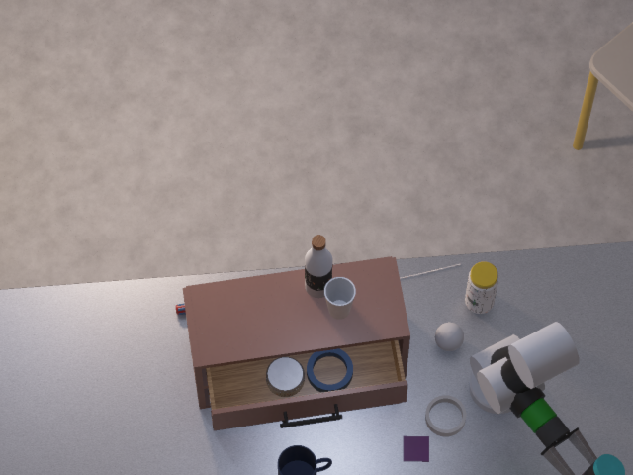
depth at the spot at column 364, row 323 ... 15.6 feet
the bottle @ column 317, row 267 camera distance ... 15.2 feet
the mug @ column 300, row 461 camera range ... 16.0 feet
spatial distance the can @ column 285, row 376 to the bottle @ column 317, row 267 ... 0.9 feet
